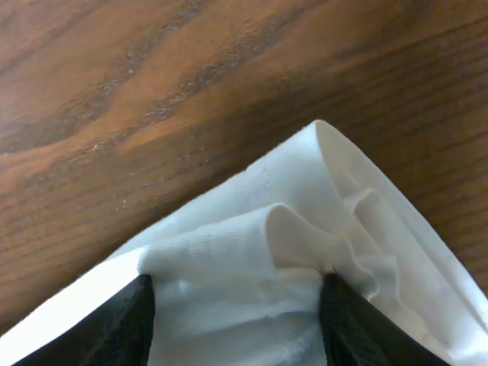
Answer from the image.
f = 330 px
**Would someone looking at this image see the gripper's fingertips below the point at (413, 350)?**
no

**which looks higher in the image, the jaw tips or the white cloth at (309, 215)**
the white cloth at (309, 215)

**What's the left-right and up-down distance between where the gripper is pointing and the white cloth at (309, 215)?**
2.0 cm to the right and 2.3 cm up

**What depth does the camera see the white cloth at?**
roughly 9.5 cm

